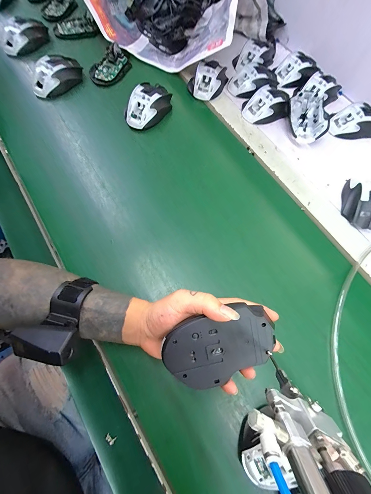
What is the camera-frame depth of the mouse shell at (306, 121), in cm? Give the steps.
Edge pixels: (308, 91), (308, 144)
Real size across the view ≈ 11.0 cm
Size in the image = 144 - 91 = 53 px
Focal length ≈ 220 px
Depth = focal length * real size / size in the image = 220 * 11.0 / 53 = 45.7 cm
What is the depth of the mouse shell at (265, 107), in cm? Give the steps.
Edge pixels: (242, 104), (288, 104)
Real size across the view ≈ 9.7 cm
Size in the image = 288 - 242 = 46 px
Depth = focal length * real size / size in the image = 220 * 9.7 / 46 = 46.4 cm
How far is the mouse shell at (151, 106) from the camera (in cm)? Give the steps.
Edge pixels: (146, 82), (146, 130)
Real size across the view ≈ 9.8 cm
Size in the image = 130 - 82 = 48 px
Depth = focal length * real size / size in the image = 220 * 9.8 / 48 = 44.9 cm
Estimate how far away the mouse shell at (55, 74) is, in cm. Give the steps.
Edge pixels: (33, 77), (82, 77)
Real size across the view ≈ 10.4 cm
Size in the image = 82 - 33 = 49 px
Depth = focal length * real size / size in the image = 220 * 10.4 / 49 = 46.7 cm
